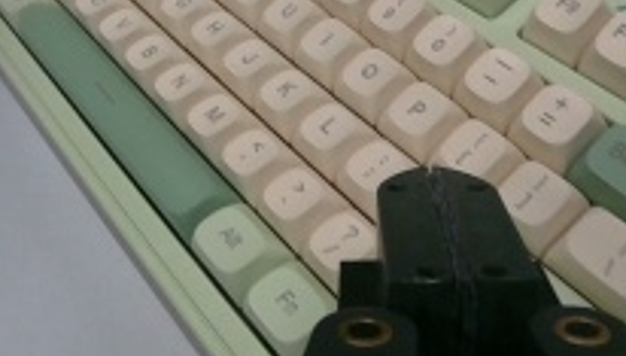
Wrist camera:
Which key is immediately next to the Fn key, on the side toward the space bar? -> The Alt key.
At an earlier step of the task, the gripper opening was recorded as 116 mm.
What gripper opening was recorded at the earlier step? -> The recorded gripper opening was 116 mm.
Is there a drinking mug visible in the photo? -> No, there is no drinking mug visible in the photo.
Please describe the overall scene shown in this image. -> The image shows a close, angled view of part of a computer keyboard with cream and green keycaps set in a pale green case. A black gripper extends into the view from the bottom edge, covering some of the keys. A plain, light greyish surface is visible at the lower left.
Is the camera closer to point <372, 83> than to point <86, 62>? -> yes
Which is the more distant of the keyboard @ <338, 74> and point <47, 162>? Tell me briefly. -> Point <47, 162>, by depth.
